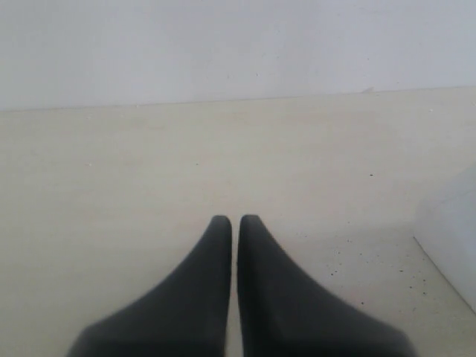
Q: How far should the hand move laterally to line up with the white block seen at (450, 239)?
A: Right by 172 mm
Q: If we only count the gripper's forward direction, how far is the white block seen at (450, 239) from the fingertips?
A: 158 mm
